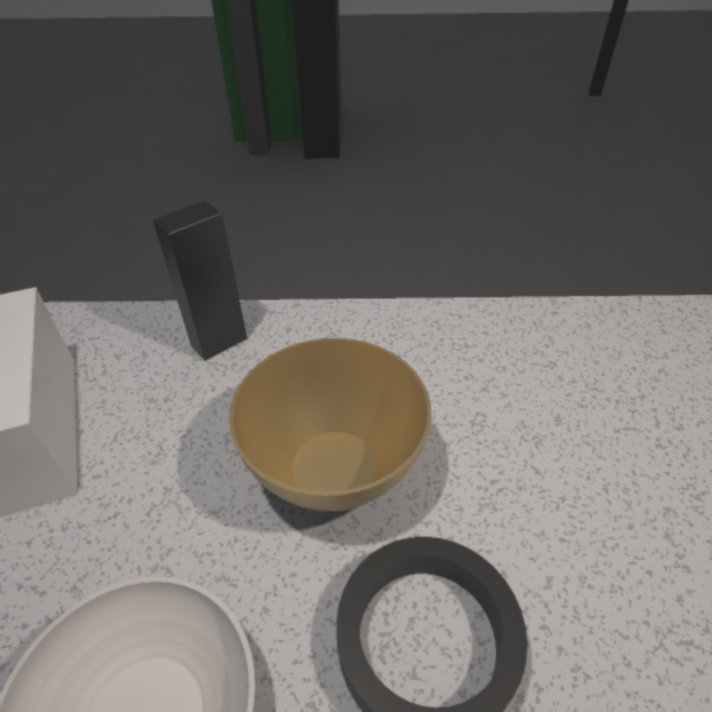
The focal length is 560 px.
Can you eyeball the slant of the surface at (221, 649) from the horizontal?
46 degrees

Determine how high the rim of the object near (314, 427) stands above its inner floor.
6.4 centimetres

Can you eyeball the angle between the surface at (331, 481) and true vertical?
90 degrees

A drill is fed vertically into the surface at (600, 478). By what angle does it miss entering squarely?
0 degrees

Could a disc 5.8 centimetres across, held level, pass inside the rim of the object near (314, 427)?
yes

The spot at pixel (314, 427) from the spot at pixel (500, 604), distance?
17.3 centimetres

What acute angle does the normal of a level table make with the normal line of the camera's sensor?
45 degrees

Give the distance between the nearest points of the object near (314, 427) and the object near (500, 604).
2.6 centimetres

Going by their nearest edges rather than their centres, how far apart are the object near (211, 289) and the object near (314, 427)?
9.0 centimetres

